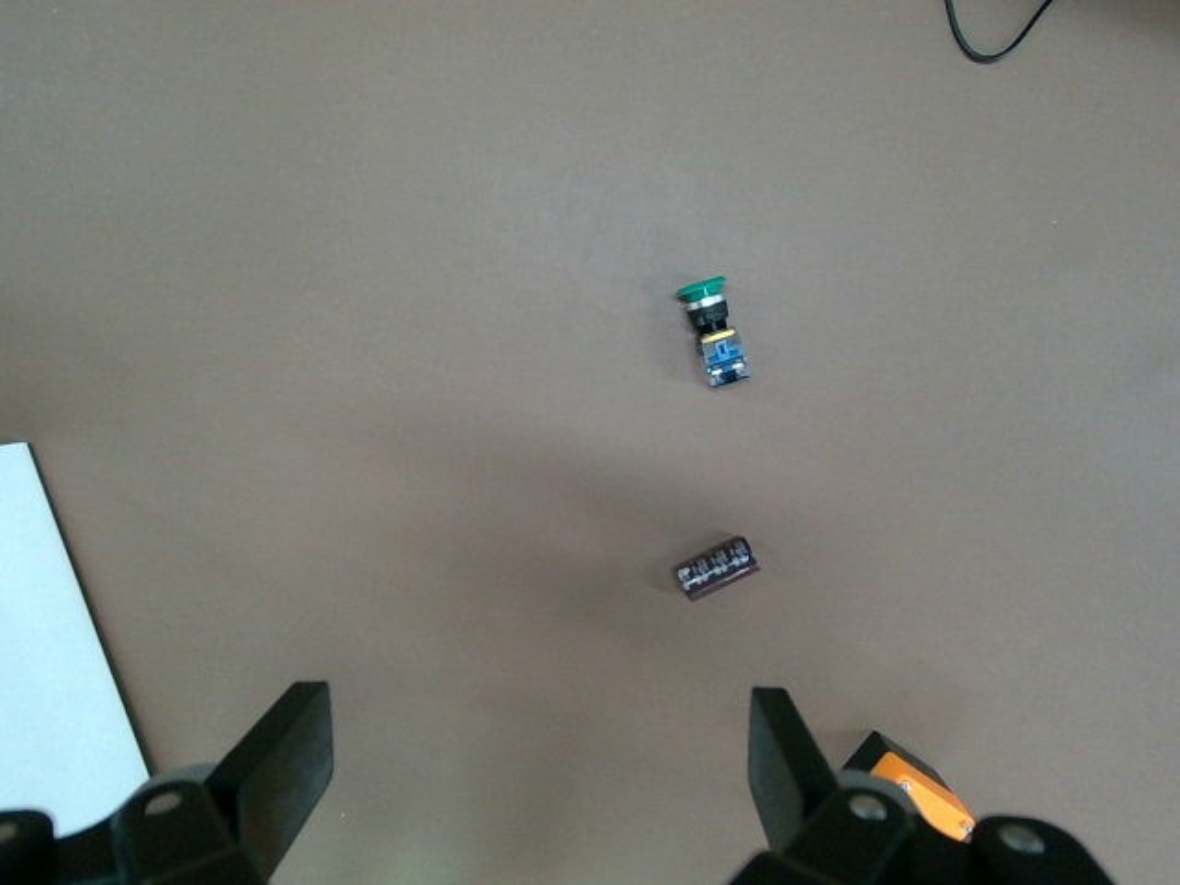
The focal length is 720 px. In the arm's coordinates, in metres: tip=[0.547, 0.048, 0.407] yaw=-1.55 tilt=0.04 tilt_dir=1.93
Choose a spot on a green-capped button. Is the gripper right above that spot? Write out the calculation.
Green-capped button: at (710, 323)
Spot straight below the gripper: (593, 454)
Error right in the picture: about 0.089 m
Error up in the picture: about 0.100 m
Picture right, in the arm's axes = (cos(yaw), sin(yaw)) = (cos(-1.55), sin(-1.55)) = (0.021, -1.000)
Picture up, in the arm's axes = (-sin(yaw), cos(yaw)) = (1.000, 0.021)
Move = error right * picture right + error up * picture up = 0.089 * (0.021, -1.000) + 0.100 * (1.000, 0.021) = (0.102, -0.087) m
Target = tip + move = (0.547, 0.048) + (0.102, -0.087) = (0.649, -0.039) m
Length of the move = sqrt(0.102^2 + (-0.087)^2) = 0.134 m
Lined up (within 0.02 m)? 0.134 >= 0.02, so no
